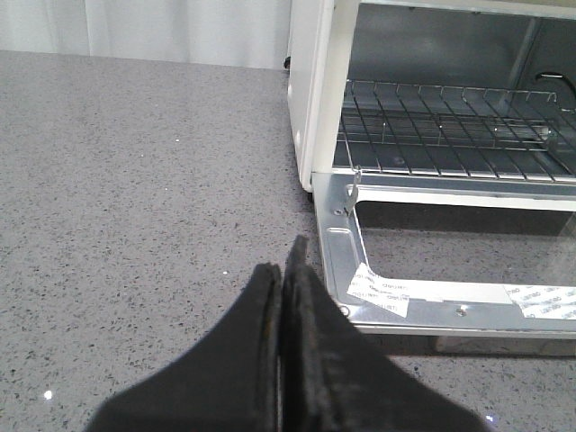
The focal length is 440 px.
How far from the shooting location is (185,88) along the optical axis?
0.63 m

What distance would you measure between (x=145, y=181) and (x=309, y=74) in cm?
18.8

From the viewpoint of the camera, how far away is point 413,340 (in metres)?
0.30

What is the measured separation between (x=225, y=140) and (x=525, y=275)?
1.088 feet

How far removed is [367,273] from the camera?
295 mm

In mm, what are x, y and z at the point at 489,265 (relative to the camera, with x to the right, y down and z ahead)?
(165, 58, 366)

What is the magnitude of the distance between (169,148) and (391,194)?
0.819 feet

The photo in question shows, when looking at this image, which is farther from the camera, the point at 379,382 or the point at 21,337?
the point at 21,337

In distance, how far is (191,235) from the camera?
367 millimetres

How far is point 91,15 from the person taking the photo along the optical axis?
675 mm

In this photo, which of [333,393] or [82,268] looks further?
[82,268]

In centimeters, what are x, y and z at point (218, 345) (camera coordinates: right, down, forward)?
(-1.2, 2.6, 7.6)

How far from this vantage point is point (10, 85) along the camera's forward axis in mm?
590

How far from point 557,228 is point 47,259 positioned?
0.44m

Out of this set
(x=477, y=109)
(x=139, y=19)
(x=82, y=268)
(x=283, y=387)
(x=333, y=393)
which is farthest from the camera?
(x=139, y=19)

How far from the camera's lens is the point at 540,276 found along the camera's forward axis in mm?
360

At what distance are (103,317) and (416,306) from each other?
0.20 m

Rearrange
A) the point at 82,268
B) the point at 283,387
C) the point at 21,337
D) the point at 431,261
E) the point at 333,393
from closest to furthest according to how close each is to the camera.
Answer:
the point at 333,393 < the point at 283,387 < the point at 21,337 < the point at 82,268 < the point at 431,261

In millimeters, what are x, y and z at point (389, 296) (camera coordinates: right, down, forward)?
(64, 64, 281)

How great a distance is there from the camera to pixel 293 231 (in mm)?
382

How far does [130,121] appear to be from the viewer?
1.753ft

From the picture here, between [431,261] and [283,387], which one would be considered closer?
[283,387]
